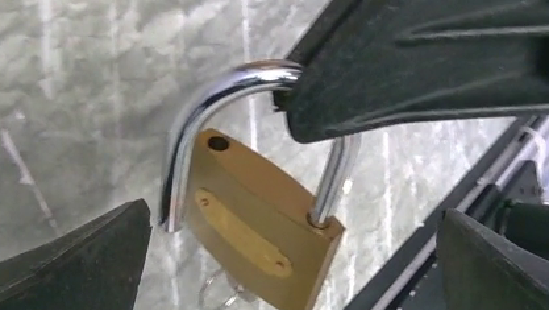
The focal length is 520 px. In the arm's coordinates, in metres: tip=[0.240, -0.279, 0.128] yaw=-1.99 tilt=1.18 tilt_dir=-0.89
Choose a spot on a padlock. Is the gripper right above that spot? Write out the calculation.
Padlock: at (271, 232)
Going straight down, the gripper lands at: (108, 209)
Error right in the image ≈ 0.022 m
Error up in the image ≈ -0.008 m
Image right, in the arm's axes = (cos(yaw), sin(yaw)) = (cos(-1.99), sin(-1.99)) = (-0.407, -0.913)
Image up, in the arm's axes = (-sin(yaw), cos(yaw)) = (0.913, -0.407)
Move = error right * image right + error up * image up = 0.022 * (-0.407, -0.913) + (-0.008) * (0.913, -0.407) = (-0.016, -0.017) m
New position = tip + move = (0.240, -0.279) + (-0.016, -0.017) = (0.224, -0.296) m
Length of the move = sqrt((-0.016)^2 + (-0.017)^2) = 0.023 m
Lined up (within 0.02 m)? 0.023 >= 0.02, so no
